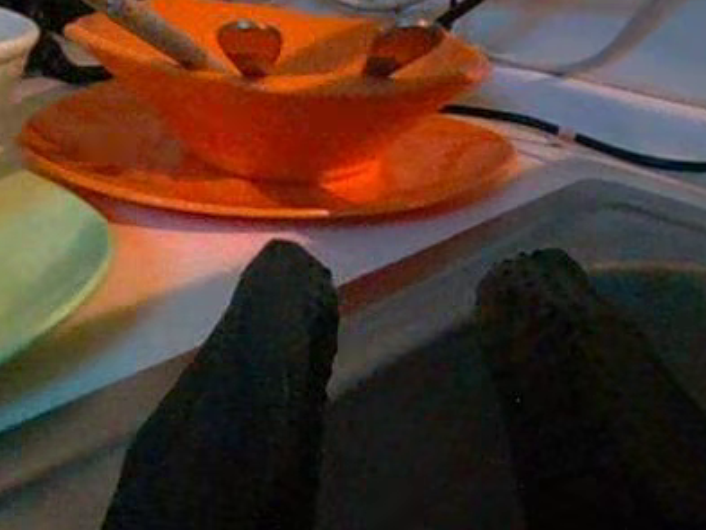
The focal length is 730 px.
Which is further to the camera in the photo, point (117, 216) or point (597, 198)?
point (597, 198)

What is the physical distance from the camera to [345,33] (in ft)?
1.287

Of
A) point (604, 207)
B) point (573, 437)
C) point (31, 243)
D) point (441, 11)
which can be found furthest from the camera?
point (441, 11)

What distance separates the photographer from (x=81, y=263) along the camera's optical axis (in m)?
0.206

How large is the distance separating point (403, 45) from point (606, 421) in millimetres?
185

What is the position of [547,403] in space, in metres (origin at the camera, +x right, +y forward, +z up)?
(0.021, 0.080, -0.015)

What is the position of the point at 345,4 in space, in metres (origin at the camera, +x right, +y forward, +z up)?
(-0.005, 0.492, 0.182)

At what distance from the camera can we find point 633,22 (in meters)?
0.390

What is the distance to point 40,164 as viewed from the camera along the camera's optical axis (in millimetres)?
272

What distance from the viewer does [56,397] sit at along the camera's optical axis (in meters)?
0.172

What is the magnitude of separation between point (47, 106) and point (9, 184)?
9.8cm

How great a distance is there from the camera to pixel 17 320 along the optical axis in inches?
7.09

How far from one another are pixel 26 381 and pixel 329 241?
123 mm

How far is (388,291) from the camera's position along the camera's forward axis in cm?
24.2

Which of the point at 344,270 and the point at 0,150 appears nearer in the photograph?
the point at 344,270

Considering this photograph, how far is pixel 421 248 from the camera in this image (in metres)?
0.277

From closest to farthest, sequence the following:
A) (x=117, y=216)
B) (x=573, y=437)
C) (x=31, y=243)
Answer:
(x=573, y=437)
(x=31, y=243)
(x=117, y=216)

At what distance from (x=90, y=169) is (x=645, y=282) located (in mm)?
223

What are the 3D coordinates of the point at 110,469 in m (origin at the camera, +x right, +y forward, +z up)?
(-0.050, 0.154, -0.042)

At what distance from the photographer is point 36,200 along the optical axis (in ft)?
0.808

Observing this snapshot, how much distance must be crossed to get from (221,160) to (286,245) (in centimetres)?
19.8

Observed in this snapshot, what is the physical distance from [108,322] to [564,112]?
30.7 centimetres

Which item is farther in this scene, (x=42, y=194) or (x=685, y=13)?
(x=685, y=13)
